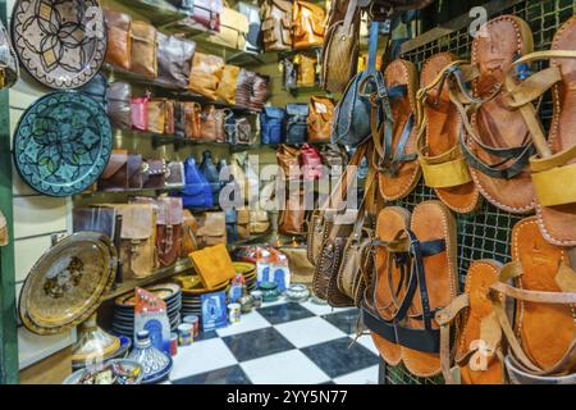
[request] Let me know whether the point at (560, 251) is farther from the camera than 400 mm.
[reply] Yes
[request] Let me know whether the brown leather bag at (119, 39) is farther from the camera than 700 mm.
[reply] Yes
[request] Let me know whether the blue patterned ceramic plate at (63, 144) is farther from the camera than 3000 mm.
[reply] No
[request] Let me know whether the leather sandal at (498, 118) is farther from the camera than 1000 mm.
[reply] No
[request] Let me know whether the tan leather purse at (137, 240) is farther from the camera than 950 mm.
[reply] Yes
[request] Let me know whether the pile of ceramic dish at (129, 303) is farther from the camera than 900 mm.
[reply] Yes
